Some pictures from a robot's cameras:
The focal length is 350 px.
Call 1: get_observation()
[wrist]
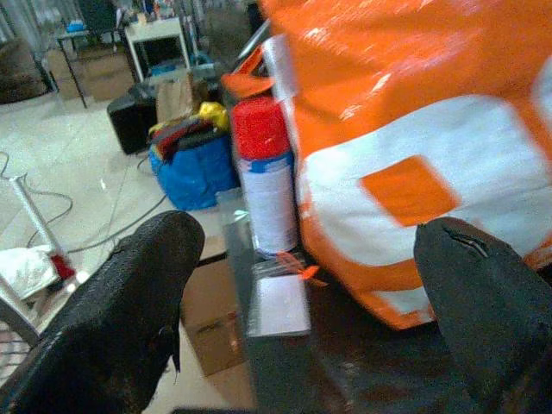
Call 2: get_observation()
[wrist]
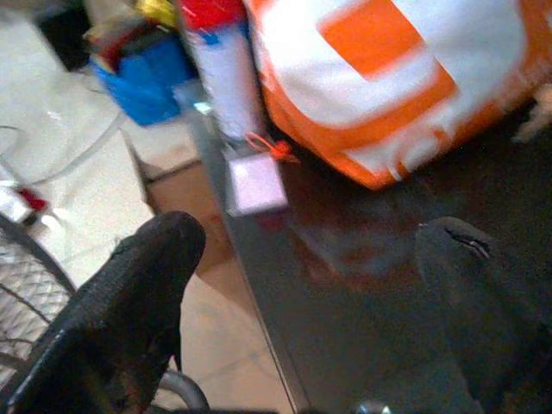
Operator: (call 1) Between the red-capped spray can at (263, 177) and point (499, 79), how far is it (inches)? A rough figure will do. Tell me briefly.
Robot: Close to 9 in.
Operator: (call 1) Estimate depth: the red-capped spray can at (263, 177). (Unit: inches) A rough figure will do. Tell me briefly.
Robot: Roughly 15 in from the viewpoint.
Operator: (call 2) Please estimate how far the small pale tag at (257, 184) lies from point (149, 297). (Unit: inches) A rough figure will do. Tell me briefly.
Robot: Straight line: 12 in.
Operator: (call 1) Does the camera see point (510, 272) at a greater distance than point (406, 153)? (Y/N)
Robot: N
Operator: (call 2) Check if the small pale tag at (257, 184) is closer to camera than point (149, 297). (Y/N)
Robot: N
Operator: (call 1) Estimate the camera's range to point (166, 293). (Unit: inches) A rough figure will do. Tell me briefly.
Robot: Around 3 in.
